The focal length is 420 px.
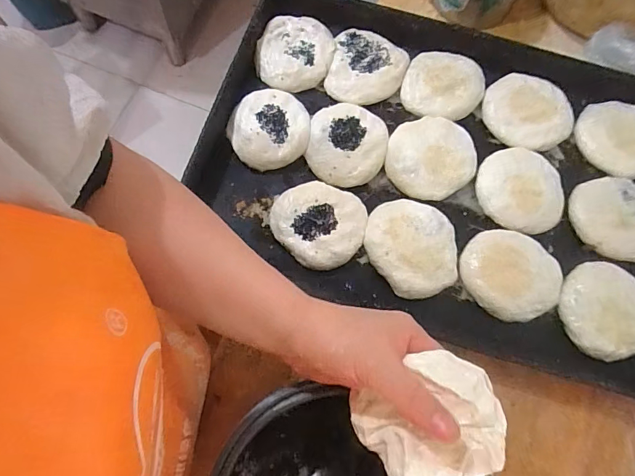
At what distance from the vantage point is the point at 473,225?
543mm

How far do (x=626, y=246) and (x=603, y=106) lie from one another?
20.9 cm

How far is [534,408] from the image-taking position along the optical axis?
0.496 meters

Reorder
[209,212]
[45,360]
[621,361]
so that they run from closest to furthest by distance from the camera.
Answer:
[45,360] → [209,212] → [621,361]

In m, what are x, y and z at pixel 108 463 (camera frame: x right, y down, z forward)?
(-0.101, 0.108, 0.205)

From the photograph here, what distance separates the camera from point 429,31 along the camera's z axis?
61.0 cm

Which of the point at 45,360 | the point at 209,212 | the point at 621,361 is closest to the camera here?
the point at 45,360

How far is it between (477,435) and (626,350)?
1.016 feet

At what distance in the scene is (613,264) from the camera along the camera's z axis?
0.527m

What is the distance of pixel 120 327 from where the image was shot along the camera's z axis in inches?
9.15

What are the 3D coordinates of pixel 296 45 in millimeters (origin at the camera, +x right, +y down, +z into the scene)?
(-31, -282, 586)

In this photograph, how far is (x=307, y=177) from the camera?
53.8cm

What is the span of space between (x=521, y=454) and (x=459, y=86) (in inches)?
18.13

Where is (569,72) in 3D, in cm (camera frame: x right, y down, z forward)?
(35.8, -23.8, 59.6)

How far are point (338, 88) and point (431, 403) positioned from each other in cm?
44.1

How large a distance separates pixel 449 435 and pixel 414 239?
266 millimetres

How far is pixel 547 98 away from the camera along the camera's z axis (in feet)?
1.930

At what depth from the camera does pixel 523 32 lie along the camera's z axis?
688 millimetres

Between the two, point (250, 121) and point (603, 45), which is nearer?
point (250, 121)

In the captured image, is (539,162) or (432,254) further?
(539,162)

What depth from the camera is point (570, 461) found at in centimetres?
48.8

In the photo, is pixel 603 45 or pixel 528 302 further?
pixel 603 45

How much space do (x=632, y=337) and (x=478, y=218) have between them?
205mm
